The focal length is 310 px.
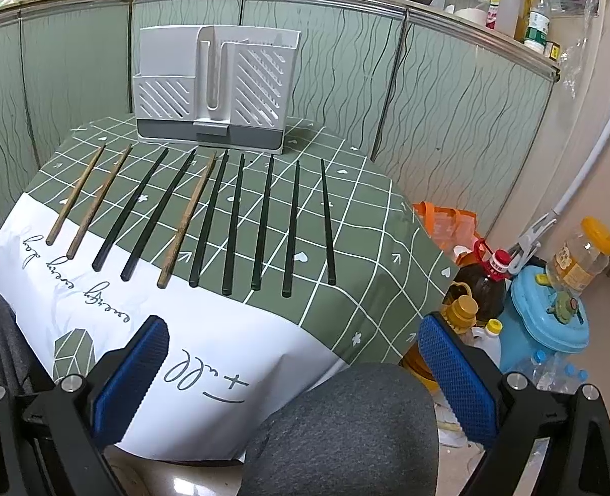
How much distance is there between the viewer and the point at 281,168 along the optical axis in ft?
1.35

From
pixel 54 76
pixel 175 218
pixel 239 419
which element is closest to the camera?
pixel 239 419

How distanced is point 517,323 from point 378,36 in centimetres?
77.7

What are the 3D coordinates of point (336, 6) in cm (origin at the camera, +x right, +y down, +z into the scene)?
(8.7, -60.7, 60.5)

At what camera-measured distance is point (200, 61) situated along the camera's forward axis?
13.69 inches

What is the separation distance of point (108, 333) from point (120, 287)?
0.156 feet

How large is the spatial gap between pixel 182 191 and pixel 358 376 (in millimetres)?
274

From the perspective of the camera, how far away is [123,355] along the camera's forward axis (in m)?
0.08

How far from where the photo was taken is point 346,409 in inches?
7.95

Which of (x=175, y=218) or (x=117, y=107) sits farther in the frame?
(x=117, y=107)

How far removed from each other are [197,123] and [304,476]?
43.5 centimetres

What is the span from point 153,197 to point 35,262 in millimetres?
155

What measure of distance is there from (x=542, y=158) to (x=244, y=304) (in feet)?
2.65

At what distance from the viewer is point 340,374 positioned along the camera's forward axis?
247 mm

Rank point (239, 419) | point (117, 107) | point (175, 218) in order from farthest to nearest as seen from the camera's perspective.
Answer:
point (117, 107)
point (175, 218)
point (239, 419)

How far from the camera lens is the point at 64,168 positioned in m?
0.34

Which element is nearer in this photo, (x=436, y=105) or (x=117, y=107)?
(x=436, y=105)

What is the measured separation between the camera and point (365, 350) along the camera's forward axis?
0.30 meters

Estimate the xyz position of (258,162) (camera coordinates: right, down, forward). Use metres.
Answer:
(-0.063, -0.118, 0.414)

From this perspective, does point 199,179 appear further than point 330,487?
Yes

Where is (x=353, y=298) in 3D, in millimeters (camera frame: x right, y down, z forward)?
(44, 45, 274)

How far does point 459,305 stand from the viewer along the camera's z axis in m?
0.44

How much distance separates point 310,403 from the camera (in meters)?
0.22
